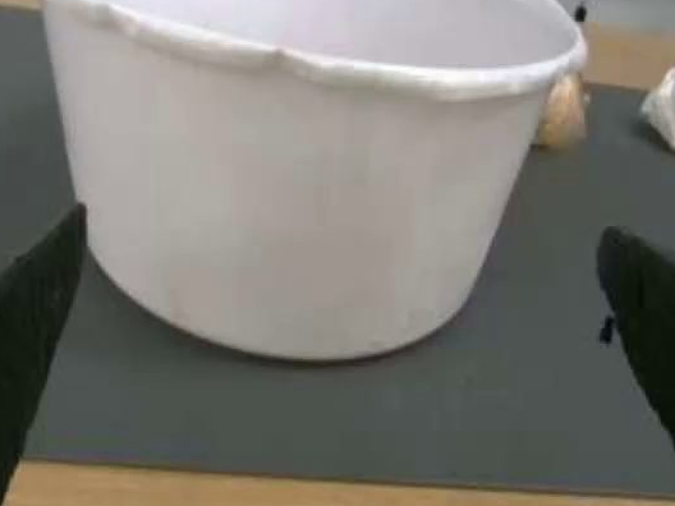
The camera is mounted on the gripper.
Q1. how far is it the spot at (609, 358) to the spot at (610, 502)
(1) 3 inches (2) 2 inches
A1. 1

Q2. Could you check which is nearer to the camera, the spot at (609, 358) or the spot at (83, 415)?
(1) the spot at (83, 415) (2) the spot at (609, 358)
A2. 1

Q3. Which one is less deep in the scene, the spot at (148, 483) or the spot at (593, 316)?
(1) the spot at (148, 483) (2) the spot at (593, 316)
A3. 1

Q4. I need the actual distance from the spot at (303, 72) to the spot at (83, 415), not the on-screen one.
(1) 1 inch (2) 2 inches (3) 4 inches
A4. 3

